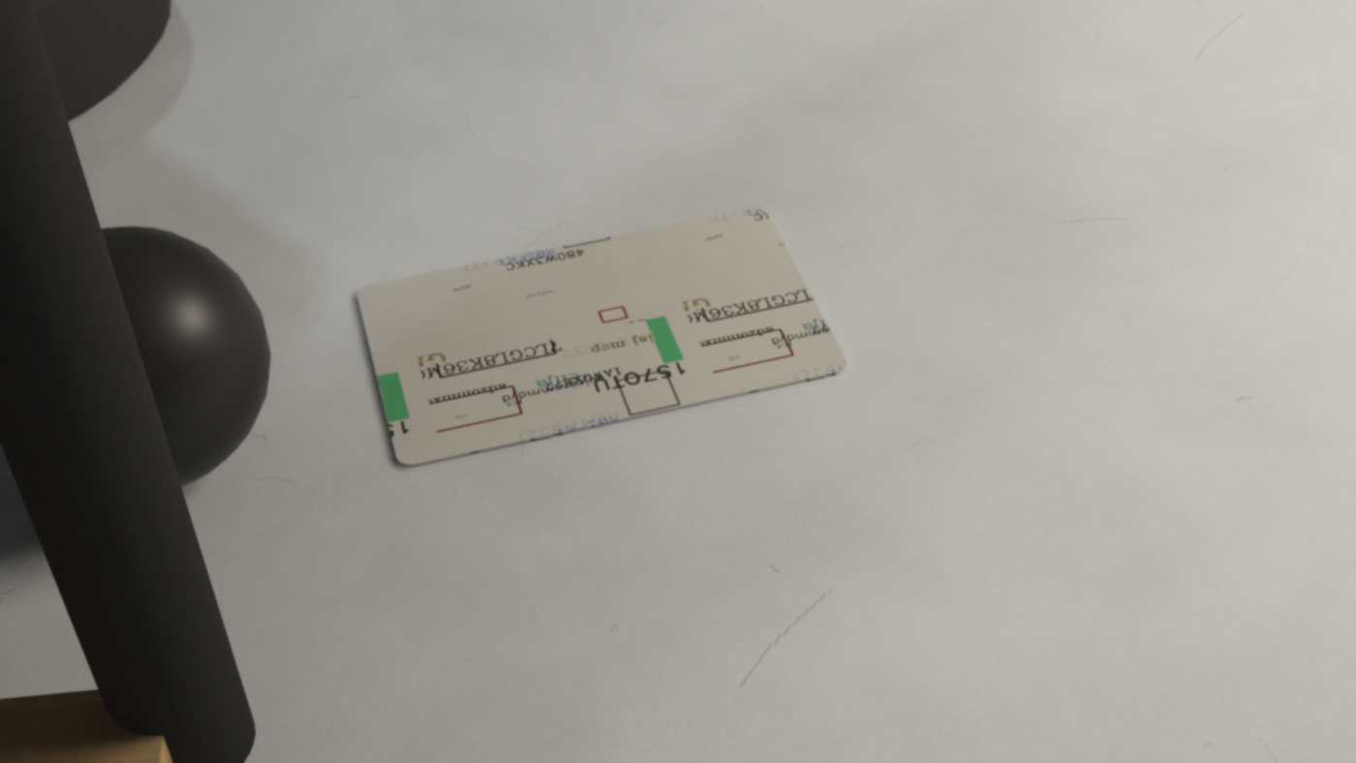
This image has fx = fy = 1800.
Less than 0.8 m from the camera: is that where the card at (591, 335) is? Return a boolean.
true
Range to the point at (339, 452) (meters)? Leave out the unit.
0.328
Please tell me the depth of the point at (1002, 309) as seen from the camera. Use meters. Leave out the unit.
0.351
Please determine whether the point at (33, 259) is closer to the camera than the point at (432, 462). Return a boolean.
true
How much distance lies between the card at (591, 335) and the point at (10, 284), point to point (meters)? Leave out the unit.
0.154
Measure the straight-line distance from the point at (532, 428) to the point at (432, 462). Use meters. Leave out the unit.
0.019
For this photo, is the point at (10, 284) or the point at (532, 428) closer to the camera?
point at (10, 284)
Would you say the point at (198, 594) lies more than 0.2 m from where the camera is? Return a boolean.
true
